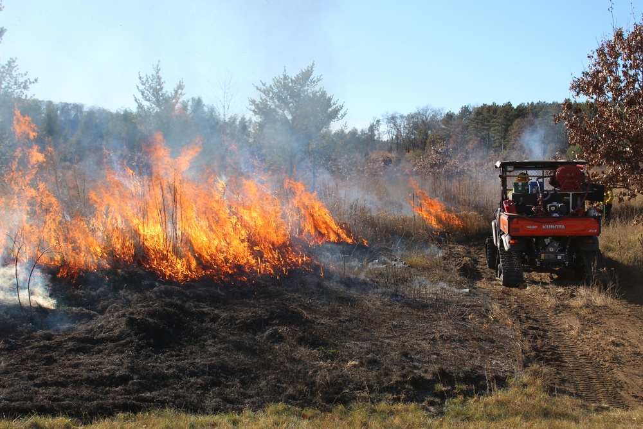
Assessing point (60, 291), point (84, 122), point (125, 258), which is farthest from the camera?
point (84, 122)

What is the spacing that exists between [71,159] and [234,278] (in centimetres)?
1416

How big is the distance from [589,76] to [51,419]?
9.95 metres

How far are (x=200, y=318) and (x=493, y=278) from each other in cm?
675

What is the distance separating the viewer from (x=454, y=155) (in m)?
25.8

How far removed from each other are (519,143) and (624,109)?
23812mm

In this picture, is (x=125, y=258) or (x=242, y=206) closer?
(x=125, y=258)

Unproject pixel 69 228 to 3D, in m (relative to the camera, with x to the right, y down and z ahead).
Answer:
(-5.04, 0.27, 9.50)

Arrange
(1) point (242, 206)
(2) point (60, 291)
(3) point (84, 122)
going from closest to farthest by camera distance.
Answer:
(2) point (60, 291) < (1) point (242, 206) < (3) point (84, 122)

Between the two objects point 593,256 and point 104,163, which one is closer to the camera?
point 593,256

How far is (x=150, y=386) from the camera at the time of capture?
16.3 feet

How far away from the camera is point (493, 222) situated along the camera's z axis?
11125mm

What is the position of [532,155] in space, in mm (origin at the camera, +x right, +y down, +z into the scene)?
(11868, -3334, 26828)

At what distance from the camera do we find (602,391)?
5.28 metres

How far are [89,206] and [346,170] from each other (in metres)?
11.5

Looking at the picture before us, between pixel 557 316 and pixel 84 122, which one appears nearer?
pixel 557 316

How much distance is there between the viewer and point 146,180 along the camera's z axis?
1257cm

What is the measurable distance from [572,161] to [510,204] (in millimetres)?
1798

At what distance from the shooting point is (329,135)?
1948 centimetres

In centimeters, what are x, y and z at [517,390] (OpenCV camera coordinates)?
(207, 186, 504)

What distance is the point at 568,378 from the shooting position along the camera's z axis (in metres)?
5.57

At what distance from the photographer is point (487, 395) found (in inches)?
198

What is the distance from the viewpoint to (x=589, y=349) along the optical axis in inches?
255
